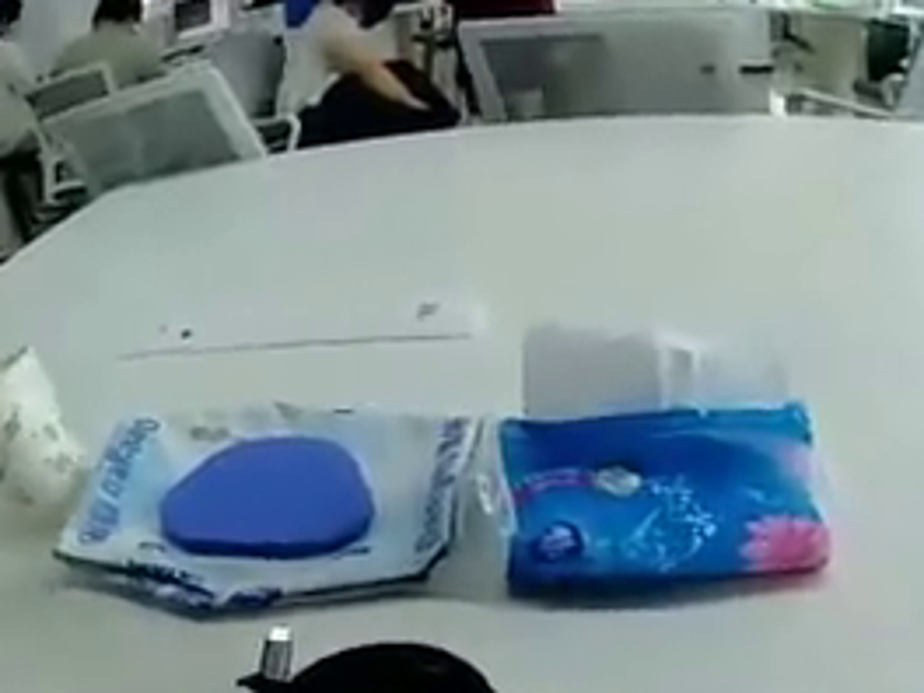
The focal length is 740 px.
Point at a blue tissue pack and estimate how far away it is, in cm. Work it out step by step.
Position in the image: (659, 495)
Endpoints: (659, 410), (669, 578)
Apparent span = √((669 − 659)² + (578 − 410)²) = 168 px
True span ≈ 7.0 cm
Depth = focal length × true span / apparent span = 740 × 7.0 / 168 = 30.8 cm
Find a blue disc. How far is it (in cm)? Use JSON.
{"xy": [278, 498], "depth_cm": 36.0}
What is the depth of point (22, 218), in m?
3.220
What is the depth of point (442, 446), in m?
0.374
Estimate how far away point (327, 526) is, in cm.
34.3
